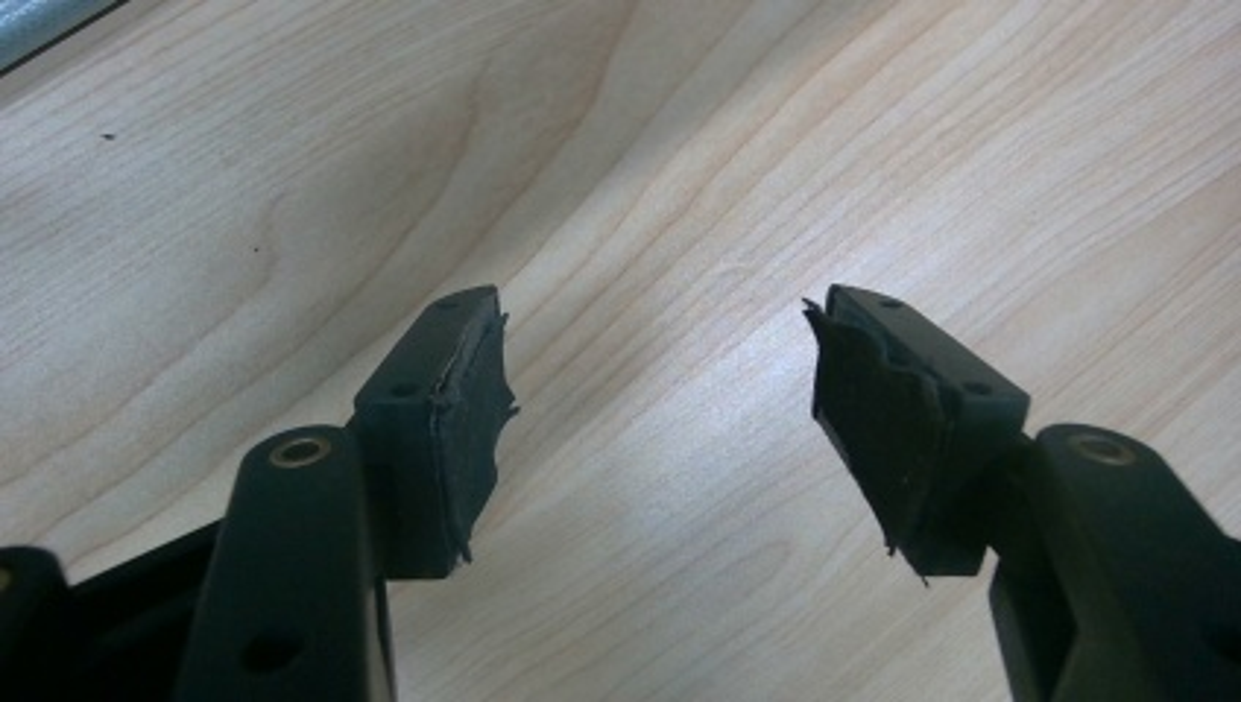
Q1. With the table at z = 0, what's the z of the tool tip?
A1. 3.9 centimeters

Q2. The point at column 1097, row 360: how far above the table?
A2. 0.0 centimeters

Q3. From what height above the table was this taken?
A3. 14.5 centimeters

